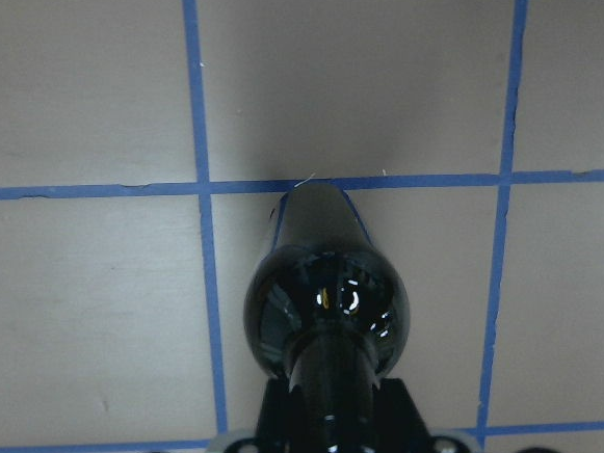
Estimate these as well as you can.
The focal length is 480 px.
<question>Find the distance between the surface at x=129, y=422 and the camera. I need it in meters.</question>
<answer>0.43 m</answer>
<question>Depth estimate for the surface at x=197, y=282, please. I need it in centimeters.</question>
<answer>40 cm</answer>
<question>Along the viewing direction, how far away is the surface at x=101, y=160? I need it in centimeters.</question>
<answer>37 cm</answer>
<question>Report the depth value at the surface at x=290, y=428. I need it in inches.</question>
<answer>5 in</answer>
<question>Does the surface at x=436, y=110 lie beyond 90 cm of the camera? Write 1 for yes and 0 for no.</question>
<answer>0</answer>
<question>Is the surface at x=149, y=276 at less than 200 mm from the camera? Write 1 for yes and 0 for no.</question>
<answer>0</answer>
